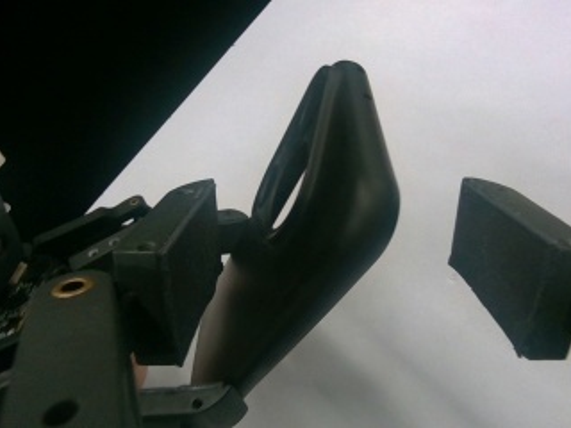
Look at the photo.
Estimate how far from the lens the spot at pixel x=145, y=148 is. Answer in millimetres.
Close to 499 mm.
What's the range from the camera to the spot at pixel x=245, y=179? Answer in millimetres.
Its depth is about 364 mm.
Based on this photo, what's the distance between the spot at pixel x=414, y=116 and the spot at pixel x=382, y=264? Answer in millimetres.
Straight line: 123 mm.
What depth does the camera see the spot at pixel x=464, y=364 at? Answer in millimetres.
Its depth is about 196 mm.
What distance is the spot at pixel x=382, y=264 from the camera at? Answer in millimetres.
Somewhere near 248 mm.
